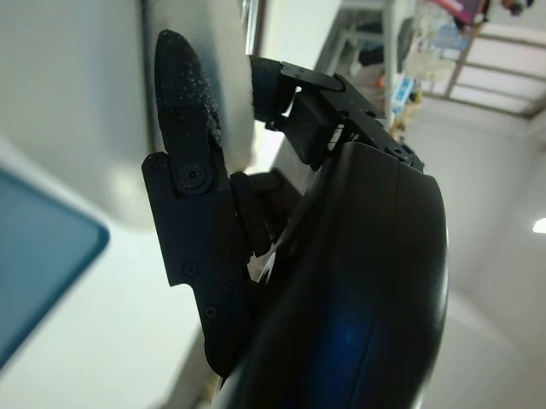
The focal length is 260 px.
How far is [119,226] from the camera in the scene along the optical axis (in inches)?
12.64

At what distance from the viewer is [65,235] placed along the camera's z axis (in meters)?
0.270

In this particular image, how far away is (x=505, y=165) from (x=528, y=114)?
2.922 feet

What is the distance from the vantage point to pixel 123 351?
439mm

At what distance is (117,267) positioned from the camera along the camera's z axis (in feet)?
1.139

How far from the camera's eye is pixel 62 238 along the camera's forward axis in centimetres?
26.9

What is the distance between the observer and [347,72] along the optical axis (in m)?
2.532

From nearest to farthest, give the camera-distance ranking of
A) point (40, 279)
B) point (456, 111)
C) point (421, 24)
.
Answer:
1. point (40, 279)
2. point (421, 24)
3. point (456, 111)

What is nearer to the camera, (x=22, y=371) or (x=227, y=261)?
(x=227, y=261)

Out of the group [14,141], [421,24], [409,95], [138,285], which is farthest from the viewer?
[409,95]

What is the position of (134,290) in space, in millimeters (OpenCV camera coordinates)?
(-200, 141, 395)

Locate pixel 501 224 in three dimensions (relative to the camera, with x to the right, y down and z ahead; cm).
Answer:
(306.2, 31.6, 325.1)

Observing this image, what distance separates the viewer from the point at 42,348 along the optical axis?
303 mm

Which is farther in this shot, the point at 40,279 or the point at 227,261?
the point at 40,279

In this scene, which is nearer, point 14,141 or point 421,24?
point 14,141

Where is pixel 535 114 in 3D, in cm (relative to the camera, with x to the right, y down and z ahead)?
(382.6, -120.5, 347.4)

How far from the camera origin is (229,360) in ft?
0.226

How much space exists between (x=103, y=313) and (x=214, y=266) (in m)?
0.388

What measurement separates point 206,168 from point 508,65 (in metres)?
4.613

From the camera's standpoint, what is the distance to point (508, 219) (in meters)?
3.244

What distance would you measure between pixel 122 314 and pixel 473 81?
15.959 ft

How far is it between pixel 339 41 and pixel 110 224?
2.528m

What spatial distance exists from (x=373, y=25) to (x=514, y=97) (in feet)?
9.439
